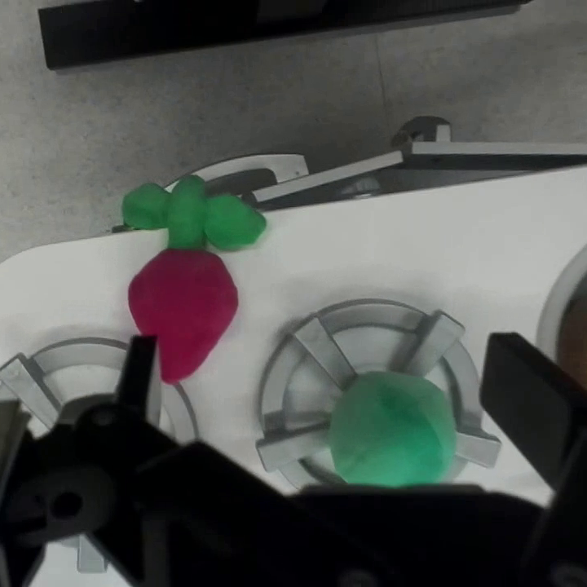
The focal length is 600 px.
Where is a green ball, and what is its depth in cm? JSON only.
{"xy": [393, 430], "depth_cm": 28.1}
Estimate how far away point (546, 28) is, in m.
0.739
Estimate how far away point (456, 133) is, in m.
0.762
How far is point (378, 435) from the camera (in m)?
0.283
